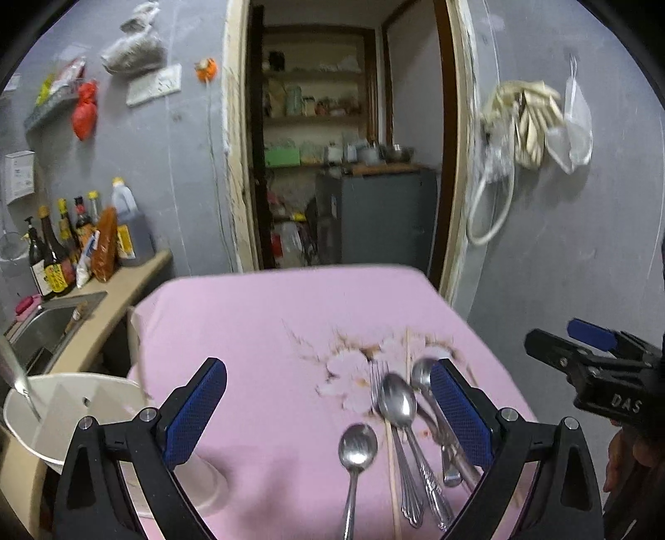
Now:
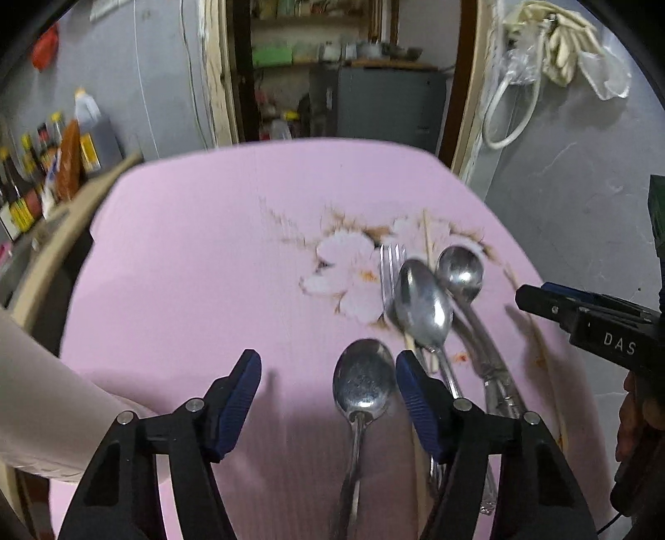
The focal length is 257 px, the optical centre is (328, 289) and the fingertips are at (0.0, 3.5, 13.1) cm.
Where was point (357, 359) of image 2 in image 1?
[354, 434]
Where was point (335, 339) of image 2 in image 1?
[339, 426]
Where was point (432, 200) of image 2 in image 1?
[414, 317]
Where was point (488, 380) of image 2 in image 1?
[444, 446]
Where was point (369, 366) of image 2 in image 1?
[361, 438]
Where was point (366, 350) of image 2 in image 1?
[359, 428]
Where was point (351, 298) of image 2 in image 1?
[350, 398]
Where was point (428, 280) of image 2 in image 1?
[400, 384]
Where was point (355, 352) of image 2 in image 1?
[352, 429]
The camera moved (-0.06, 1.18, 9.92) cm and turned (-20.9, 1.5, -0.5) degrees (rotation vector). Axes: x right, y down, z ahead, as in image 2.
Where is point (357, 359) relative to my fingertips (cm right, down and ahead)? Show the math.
Match in image 1: (354, 434)
Lens distortion: too large to triangulate
Depth ~ 12.9 cm
Right of the camera ~ 1.5 cm
Down from the camera ~ 3.7 cm
From the fingertips = (right, down, depth) - fingertips = (1.5, 3.7, 12.9) - (0.0, 3.5, 13.1) = (1.5, 0.2, -0.2) cm
Between the fingers? yes
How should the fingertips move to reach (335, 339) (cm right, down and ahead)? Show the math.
Match in image 1: (339, 426)
Lens distortion: too large to triangulate
Depth ~ 16.4 cm
Right of the camera = (x - centre x) * depth / focal length = (335 - 328) * 16.4 / 257 = 0.4 cm
Down from the camera = (y - centre y) * depth / focal length = (339 - 289) * 16.4 / 257 = 3.2 cm
From the fingertips = (right, down, depth) - fingertips = (0.4, 3.2, 16.4) - (0.0, 3.5, 13.1) = (0.4, -0.3, 3.3) cm
Between the fingers? no
